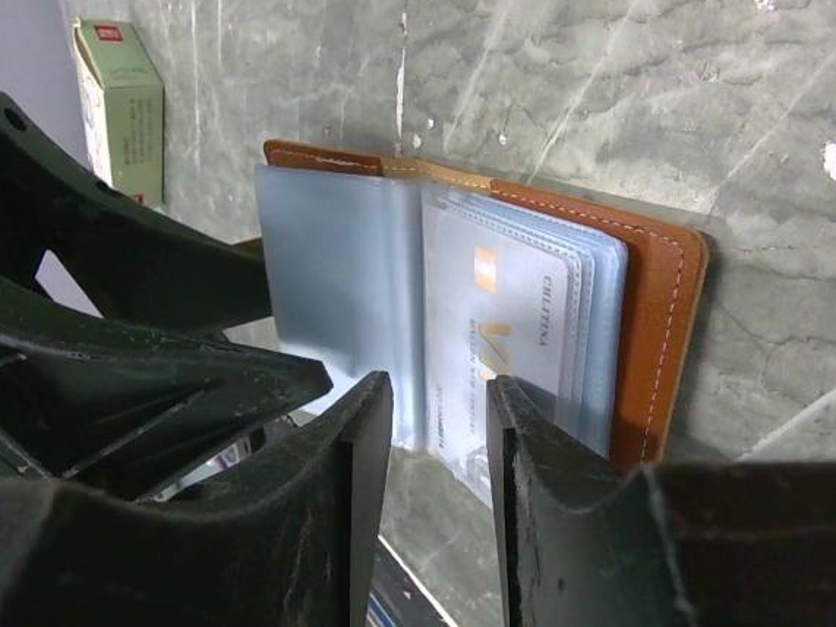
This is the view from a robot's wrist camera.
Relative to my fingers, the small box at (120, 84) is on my left.
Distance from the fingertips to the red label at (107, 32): three hundred thirty-one millimetres.
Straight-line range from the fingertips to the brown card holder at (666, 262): sixty-four millimetres.
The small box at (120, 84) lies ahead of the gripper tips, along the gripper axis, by two hundred twenty-three millimetres.
